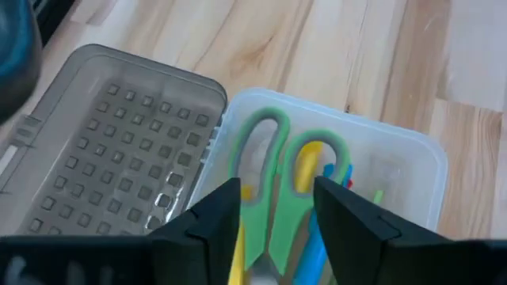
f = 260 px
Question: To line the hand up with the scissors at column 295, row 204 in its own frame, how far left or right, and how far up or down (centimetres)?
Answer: Right: 1.4 cm, down: 3.0 cm

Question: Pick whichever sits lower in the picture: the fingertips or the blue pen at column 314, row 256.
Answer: The blue pen at column 314, row 256

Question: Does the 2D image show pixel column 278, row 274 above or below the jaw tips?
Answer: Below

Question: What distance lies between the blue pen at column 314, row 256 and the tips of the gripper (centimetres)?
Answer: Around 6.8 cm

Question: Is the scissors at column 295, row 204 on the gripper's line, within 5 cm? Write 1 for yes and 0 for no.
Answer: 1

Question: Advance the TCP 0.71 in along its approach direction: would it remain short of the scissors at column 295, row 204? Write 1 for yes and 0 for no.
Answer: 1

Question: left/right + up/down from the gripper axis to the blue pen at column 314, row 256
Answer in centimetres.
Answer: Right: 2.5 cm, down: 5.8 cm

